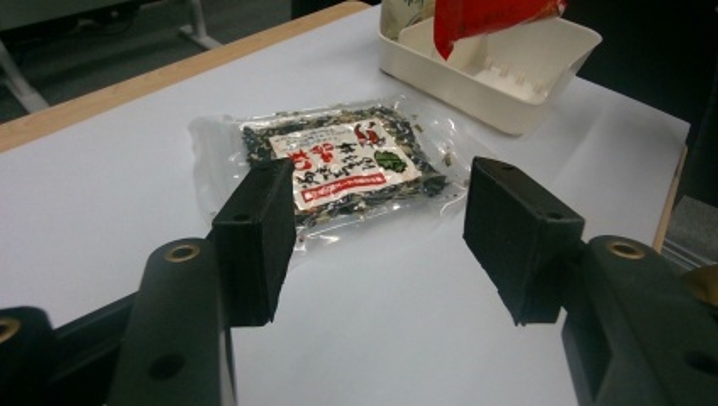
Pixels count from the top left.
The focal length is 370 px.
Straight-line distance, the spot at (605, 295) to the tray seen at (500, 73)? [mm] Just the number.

514

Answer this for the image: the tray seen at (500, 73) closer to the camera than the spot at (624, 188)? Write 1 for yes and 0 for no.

0

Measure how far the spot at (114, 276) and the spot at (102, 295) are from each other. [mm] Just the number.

15

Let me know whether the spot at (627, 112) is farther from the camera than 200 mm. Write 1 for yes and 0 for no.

1

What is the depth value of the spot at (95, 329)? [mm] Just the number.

66

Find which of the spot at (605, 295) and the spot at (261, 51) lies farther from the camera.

spot at (261, 51)

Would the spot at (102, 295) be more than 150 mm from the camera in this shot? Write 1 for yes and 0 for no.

1

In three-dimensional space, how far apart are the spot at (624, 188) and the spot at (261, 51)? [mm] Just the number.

471

